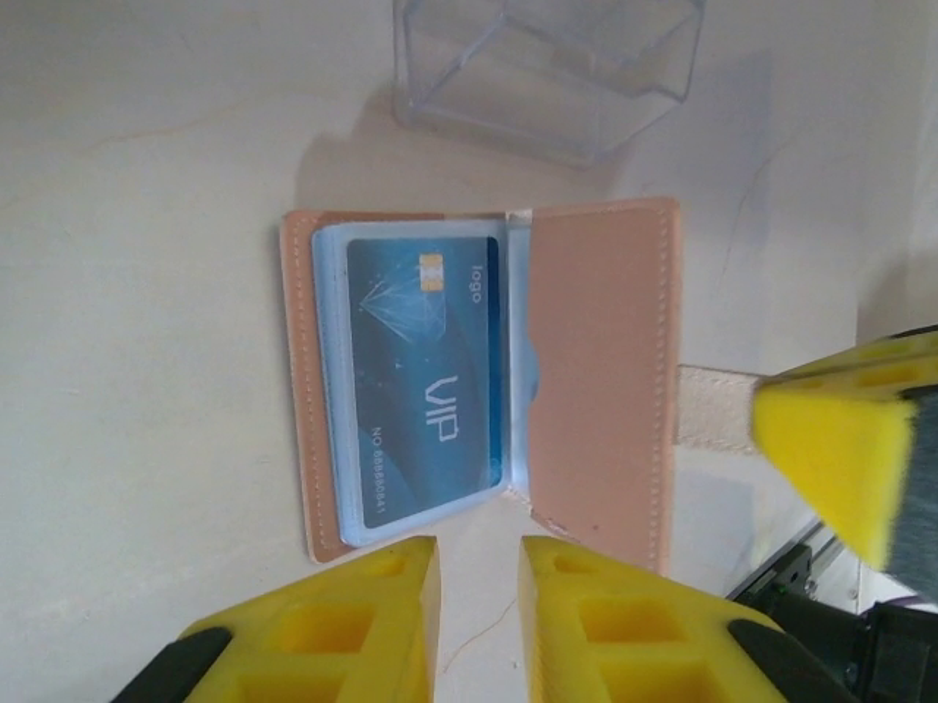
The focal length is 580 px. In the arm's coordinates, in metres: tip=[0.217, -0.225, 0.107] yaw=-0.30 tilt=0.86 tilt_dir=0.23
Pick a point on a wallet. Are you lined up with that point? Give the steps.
Wallet: at (601, 318)
Where the gripper would land if it went straight down: (245, 467)
Gap right in the image ≈ 0.075 m
Gap up in the image ≈ 0.039 m
Image right, in the arm's axes = (cos(yaw), sin(yaw)) = (cos(-0.30), sin(-0.30)) = (0.955, -0.296)
Image up, in the arm's axes = (-sin(yaw), cos(yaw)) = (0.296, 0.955)
Move = gap right × image right + gap up × image up = 0.075 × (0.955, -0.296) + 0.039 × (0.296, 0.955) = (0.083, 0.015) m
New position = tip + move = (0.217, -0.225) + (0.083, 0.015) = (0.300, -0.210) m
Distance to move = √(0.083² + 0.015²) = 0.084 m
Lined up (within 0.02 m)? 0.084 ≥ 0.02, so no
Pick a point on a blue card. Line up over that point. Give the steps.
Blue card: at (425, 299)
Where the gripper would land if it went straight down: (245, 467)
Gap right in the image ≈ 0.047 m
Gap up in the image ≈ 0.046 m
Image right, in the arm's axes = (cos(yaw), sin(yaw)) = (cos(-0.30), sin(-0.30)) = (0.955, -0.296)
Image up, in the arm's axes = (-sin(yaw), cos(yaw)) = (0.296, 0.955)
Move = gap right × image right + gap up × image up = 0.047 × (0.955, -0.296) + 0.046 × (0.296, 0.955) = (0.059, 0.030) m
New position = tip + move = (0.217, -0.225) + (0.059, 0.030) = (0.276, -0.195) m
Distance to move = √(0.059² + 0.030²) = 0.066 m
Already lined up (within 0.02 m)? 0.066 ≥ 0.02, so no
